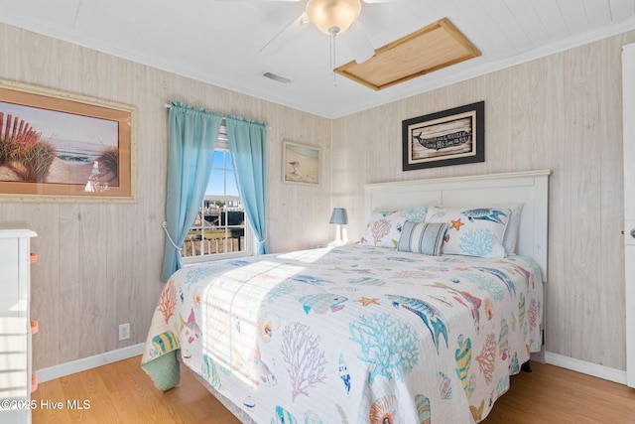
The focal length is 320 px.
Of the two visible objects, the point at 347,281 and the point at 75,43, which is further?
the point at 75,43

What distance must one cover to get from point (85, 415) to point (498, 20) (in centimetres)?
355

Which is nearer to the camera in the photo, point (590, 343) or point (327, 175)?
point (590, 343)

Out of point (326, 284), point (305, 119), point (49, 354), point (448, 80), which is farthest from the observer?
point (305, 119)

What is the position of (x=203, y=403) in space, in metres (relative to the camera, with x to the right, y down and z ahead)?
(-0.68, 1.15, 1.90)

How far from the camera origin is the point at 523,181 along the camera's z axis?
2.55m

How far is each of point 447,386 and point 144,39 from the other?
2888 mm

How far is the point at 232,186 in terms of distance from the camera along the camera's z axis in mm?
3307

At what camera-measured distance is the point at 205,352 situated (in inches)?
64.4

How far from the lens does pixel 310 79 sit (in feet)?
10.3

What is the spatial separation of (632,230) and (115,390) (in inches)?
135

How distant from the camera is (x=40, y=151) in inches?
85.7

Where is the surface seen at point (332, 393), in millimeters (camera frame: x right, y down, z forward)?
(51, 603, 1053)

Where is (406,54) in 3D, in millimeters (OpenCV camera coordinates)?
(727, -1292, 2598)

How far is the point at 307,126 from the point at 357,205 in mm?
1151

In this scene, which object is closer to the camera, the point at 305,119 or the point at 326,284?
the point at 326,284

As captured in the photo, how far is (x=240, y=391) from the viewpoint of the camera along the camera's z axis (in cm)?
142

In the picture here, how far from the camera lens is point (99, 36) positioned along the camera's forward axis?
7.63 feet

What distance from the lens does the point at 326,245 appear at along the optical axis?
12.9 ft

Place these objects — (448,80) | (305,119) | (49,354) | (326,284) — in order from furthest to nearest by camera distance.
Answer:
(305,119), (448,80), (49,354), (326,284)

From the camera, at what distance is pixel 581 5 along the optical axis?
201cm

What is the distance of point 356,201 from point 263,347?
9.18 ft

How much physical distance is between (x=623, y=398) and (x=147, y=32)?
3979 millimetres
